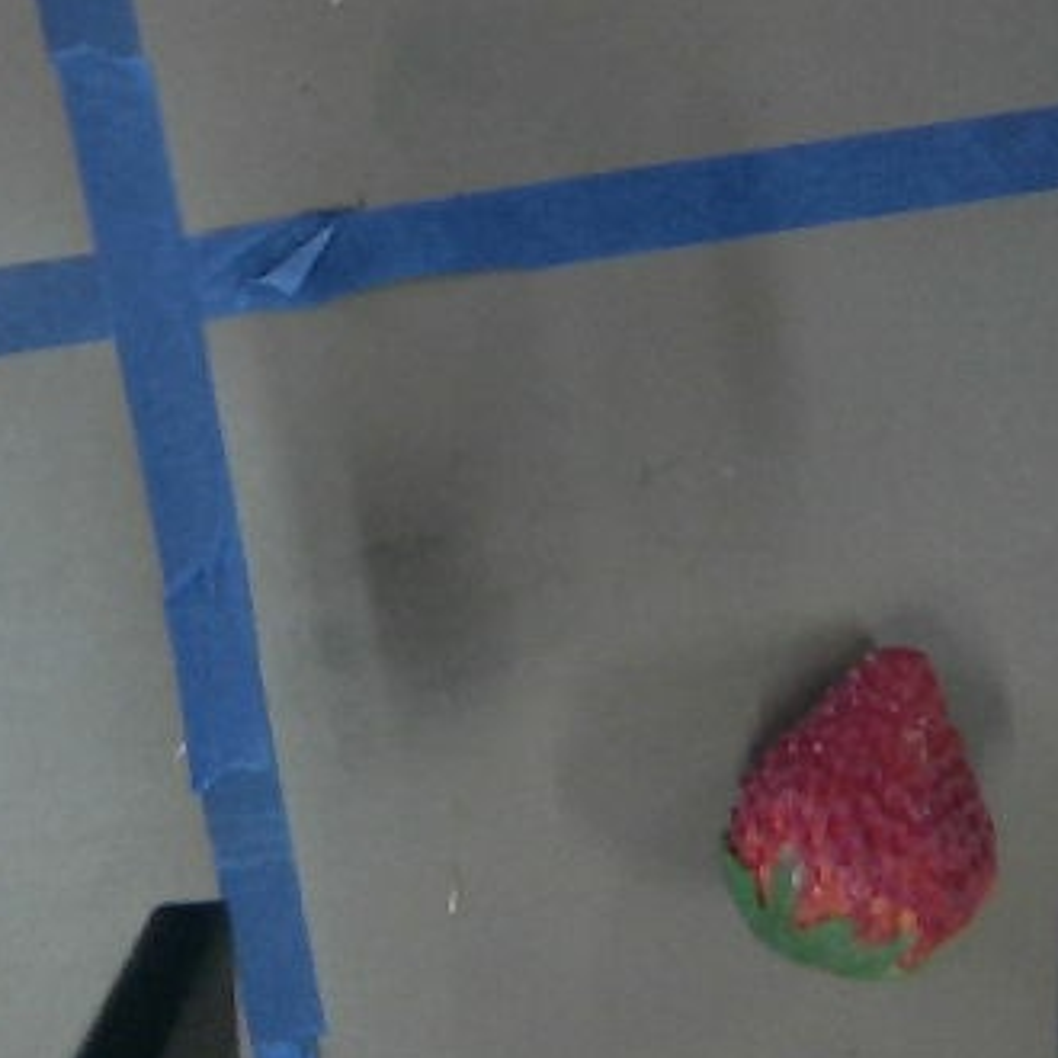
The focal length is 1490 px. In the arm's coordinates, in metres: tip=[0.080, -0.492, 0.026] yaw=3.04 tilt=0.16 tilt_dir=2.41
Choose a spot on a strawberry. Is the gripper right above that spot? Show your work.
Strawberry: pixel (860, 828)
Going straight down, the gripper lands at: (588, 803)
Error right in the picture ≈ 0.029 m
Error up in the picture ≈ 0.006 m
Picture right, in the arm's axes = (cos(yaw), sin(yaw)) = (cos(3.04), sin(3.04)) = (-0.995, 0.101)
Picture up, in the arm's axes = (-sin(yaw), cos(yaw)) = (-0.101, -0.995)
Move = error right × picture right + error up × picture up = 0.029 × (-0.995, 0.101) + 0.006 × (-0.101, -0.995) = (-0.029, -0.003) m
Target = tip + move = (0.080, -0.492) + (-0.029, -0.003) = (0.051, -0.495) m
Length of the move = √((-0.029)² + (-0.003)²) = 0.029 m
Lined up (within 0.02 m)? 0.029 ≥ 0.02, so no
